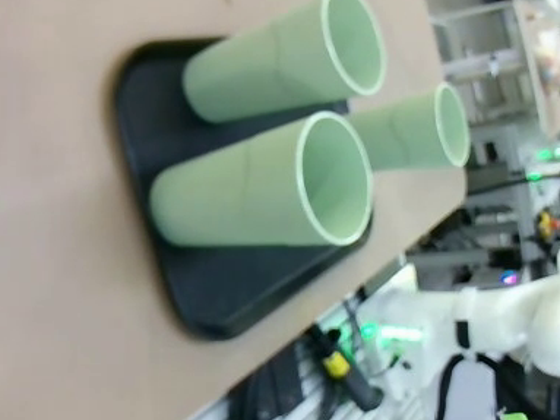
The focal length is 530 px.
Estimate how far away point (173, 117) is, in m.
0.437
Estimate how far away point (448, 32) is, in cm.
314.1
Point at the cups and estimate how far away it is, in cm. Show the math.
Location: (268, 185)
Endpoints: (261, 133), (261, 245)
Apparent size = 245 - 133 = 112 px
True size: about 7.4 cm
Depth = focal length * true size / apparent size = 530 * 7.4 / 112 = 35.0 cm
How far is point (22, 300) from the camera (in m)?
0.320
